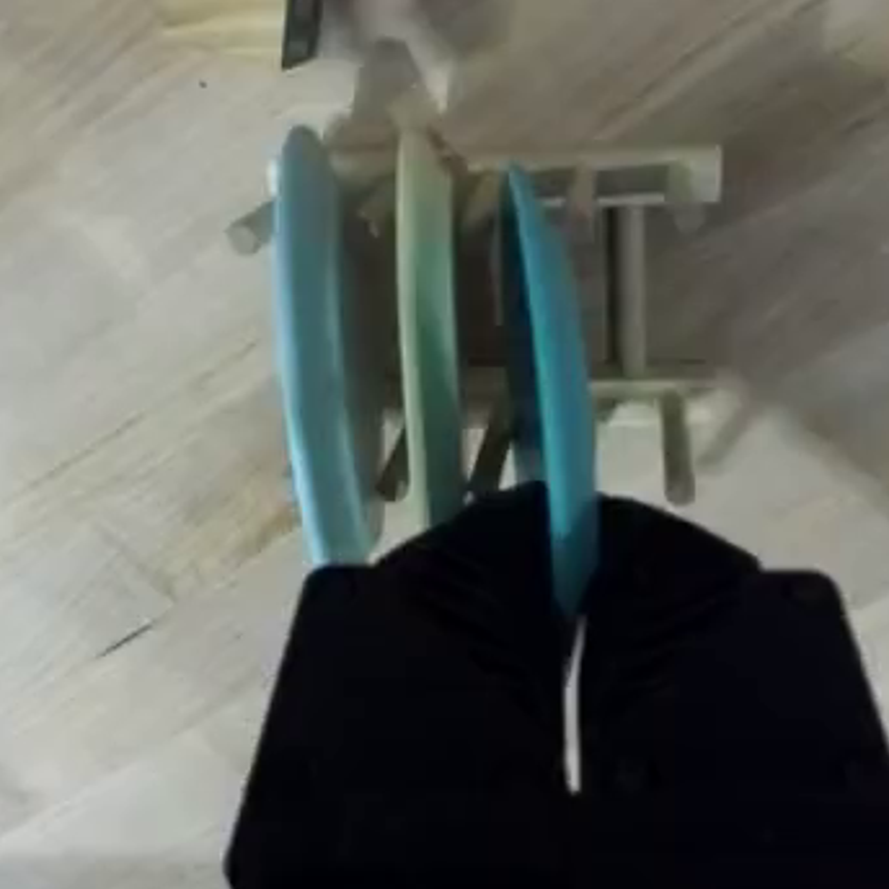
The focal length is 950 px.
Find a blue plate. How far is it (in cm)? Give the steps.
Position in the image: (316, 357)
Opposite edges: (277, 351), (344, 343)
Apparent span = √((344 − 277)² + (351 − 343)²) = 67 px
Real span ≈ 1.4 cm
Depth = focal length × real span ÷ apparent span = 950 × 1.4 ÷ 67 = 19.9 cm
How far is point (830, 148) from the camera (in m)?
0.267
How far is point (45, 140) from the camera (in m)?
0.277
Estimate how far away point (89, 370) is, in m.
0.309
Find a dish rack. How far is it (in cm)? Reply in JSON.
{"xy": [634, 254], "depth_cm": 27.5}
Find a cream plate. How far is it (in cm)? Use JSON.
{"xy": [422, 303], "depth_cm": 19.9}
